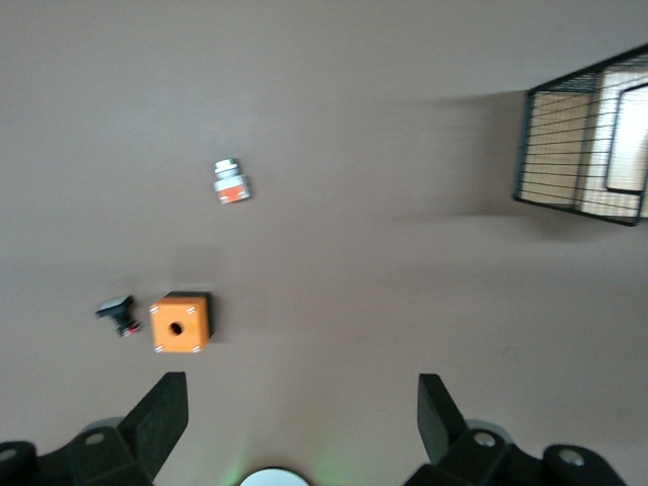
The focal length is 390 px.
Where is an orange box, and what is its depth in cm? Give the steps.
Pixel: (180, 316)
Edges: (152, 322), (212, 322)
Span in pixels = 212 - 152 = 60 px
Actual span ≈ 8.9 cm
Depth = focal length * actual span / span in pixels = 390 * 8.9 / 60 = 57.9 cm
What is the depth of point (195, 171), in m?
0.600
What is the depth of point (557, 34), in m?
0.536
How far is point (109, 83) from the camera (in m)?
0.578
